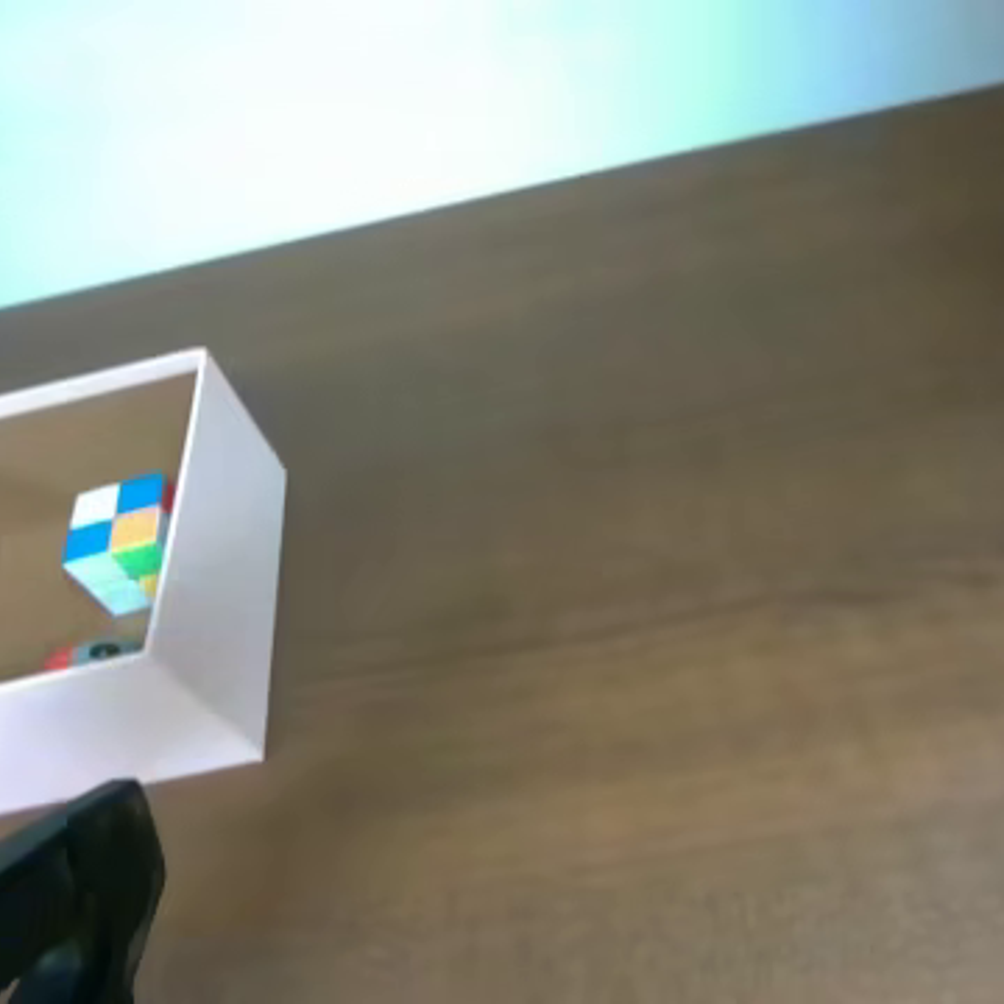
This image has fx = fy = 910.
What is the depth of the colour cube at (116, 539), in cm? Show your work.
True span ≈ 6.7 cm
Edges: (105, 605), (126, 481)
Span in the image = √((126 − 105)² + (605 − 481)²) = 126 px
Distance from the camera = focal length × true span ÷ span in the image = 910 × 6.7 ÷ 126 = 48.4 cm
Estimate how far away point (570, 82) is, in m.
0.649
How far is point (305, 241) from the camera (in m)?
0.708
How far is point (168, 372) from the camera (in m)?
0.473
